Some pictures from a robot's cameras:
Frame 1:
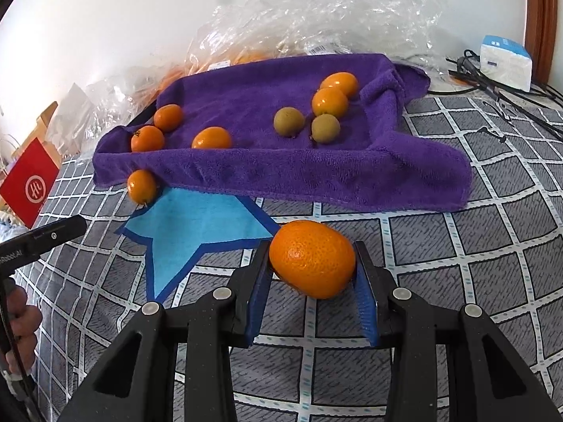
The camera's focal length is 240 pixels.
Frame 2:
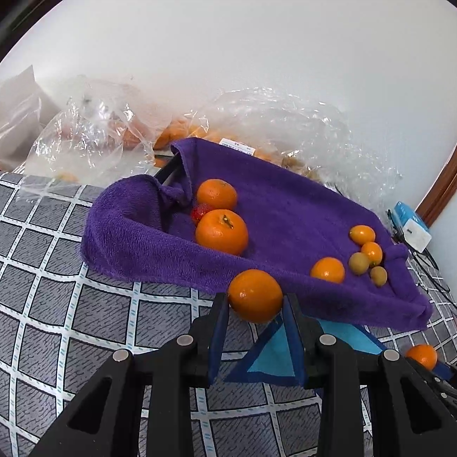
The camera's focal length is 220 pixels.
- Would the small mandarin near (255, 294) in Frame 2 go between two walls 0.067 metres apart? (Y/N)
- Y.
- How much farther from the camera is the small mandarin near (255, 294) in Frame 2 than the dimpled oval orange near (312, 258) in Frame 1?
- 0.020 metres.
